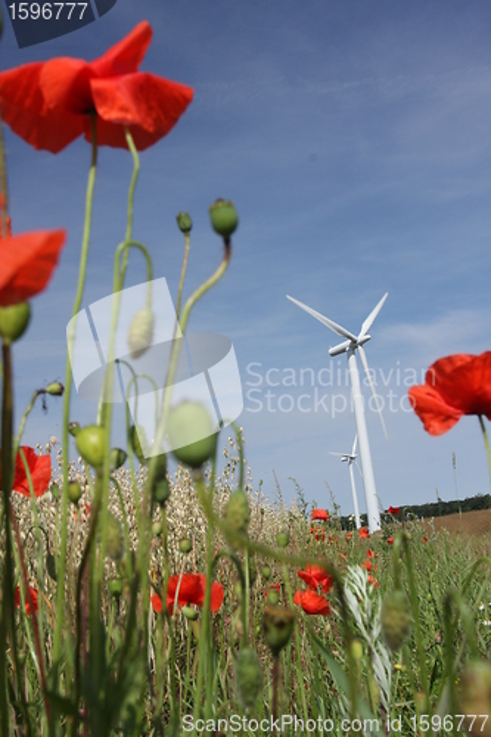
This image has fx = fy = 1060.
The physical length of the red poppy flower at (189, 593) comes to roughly fifty-eight millimetres.
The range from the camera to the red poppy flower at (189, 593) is eight hundred forty-four millimetres.
